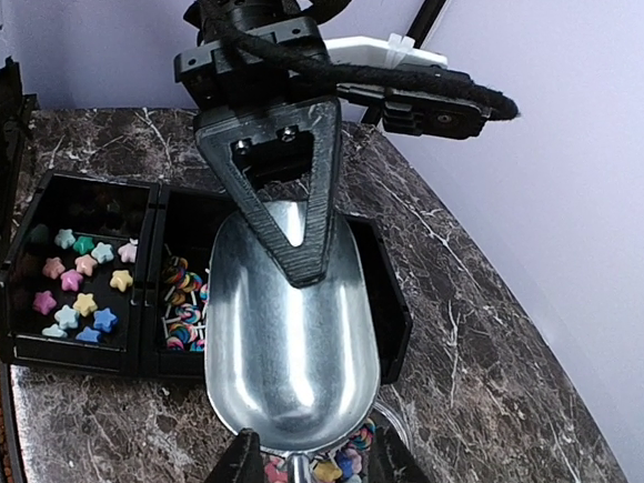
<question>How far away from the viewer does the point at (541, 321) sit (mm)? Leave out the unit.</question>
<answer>589</answer>
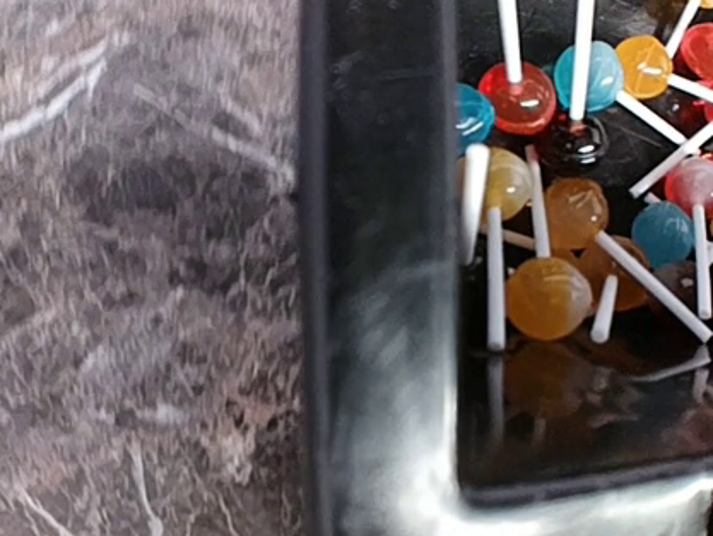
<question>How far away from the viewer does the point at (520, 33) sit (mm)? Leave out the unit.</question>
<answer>114</answer>
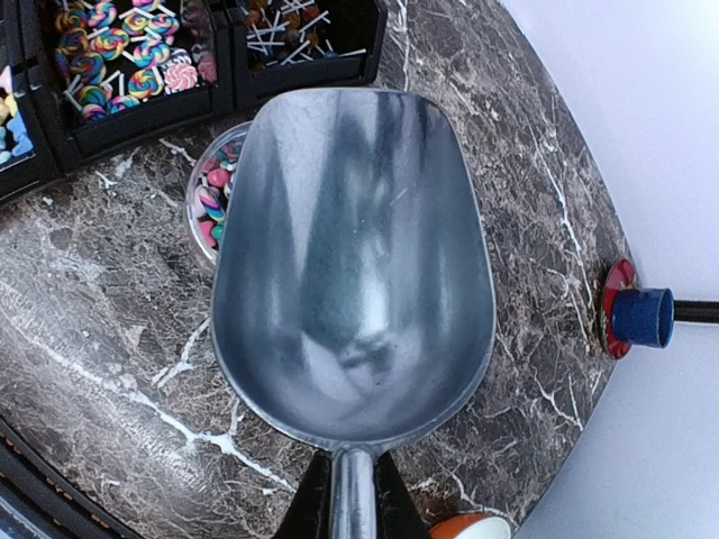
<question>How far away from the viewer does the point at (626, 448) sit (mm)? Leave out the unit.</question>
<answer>448</answer>
